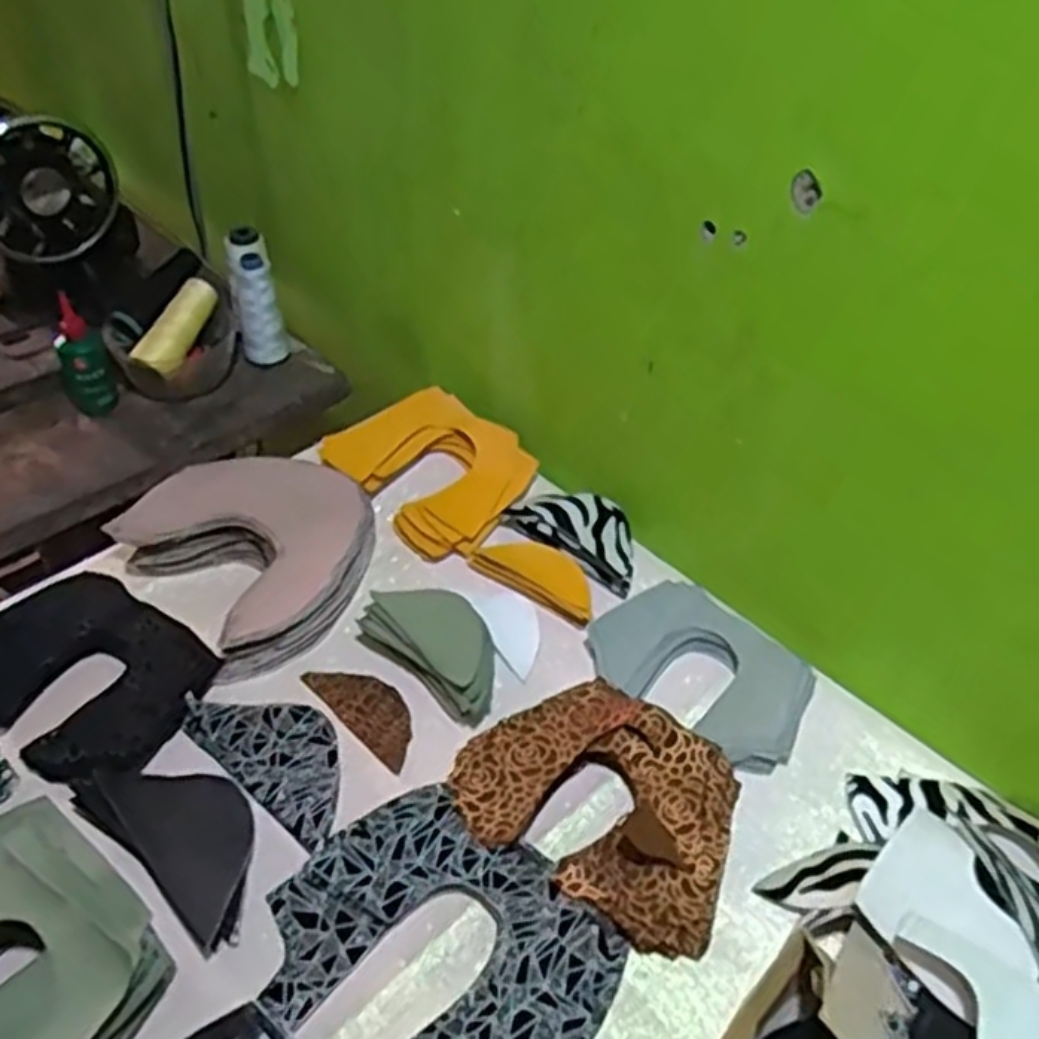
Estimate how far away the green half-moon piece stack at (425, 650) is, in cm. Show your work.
Edge pixels: (370, 593), (492, 695)
True size ≈ 11.6 cm
Apparent size = √((492 - 370)² + (695 - 593)²) = 159 px
Focal length ≈ 950 px
Depth = focal length · true size / apparent size = 950 · 11.6 / 159 = 69.3 cm
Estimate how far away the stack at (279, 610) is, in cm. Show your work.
Edge pixels: (217, 645), (375, 520)
True size ≈ 16.1 cm
Apparent size = √((375 - 217)² + (645 - 520)²) = 201 px
Depth = focal length · true size / apparent size = 950 · 16.1 / 201 = 76.1 cm
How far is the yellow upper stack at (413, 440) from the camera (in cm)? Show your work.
Edge pixels: (346, 428), (472, 552)
True size ≈ 15.8 cm
Apparent size = √((472 - 346)² + (552 - 428)²) = 177 px
Depth = focal length · true size / apparent size = 950 · 15.8 / 177 = 84.8 cm
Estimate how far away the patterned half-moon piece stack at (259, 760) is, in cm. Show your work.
Edge pixels: (193, 701), (330, 833)
True size ≈ 13.0 cm
Apparent size = √((330 - 193)² + (833 - 701)²) = 190 px
Depth = focal length · true size / apparent size = 950 · 13.0 / 190 = 65.0 cm
